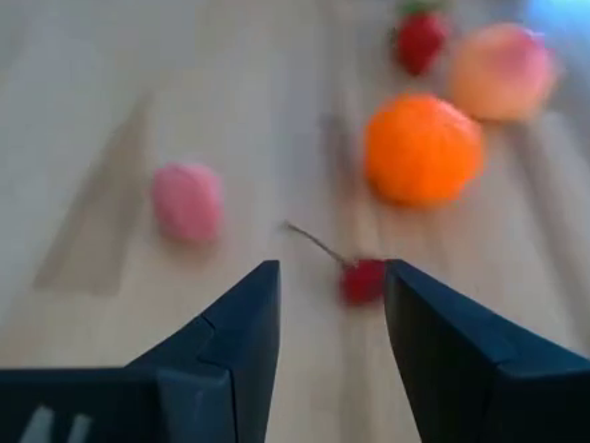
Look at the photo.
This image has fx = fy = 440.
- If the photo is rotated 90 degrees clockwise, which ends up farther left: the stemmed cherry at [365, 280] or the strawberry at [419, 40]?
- the stemmed cherry
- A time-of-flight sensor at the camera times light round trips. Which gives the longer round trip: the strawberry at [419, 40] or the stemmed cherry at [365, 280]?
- the strawberry
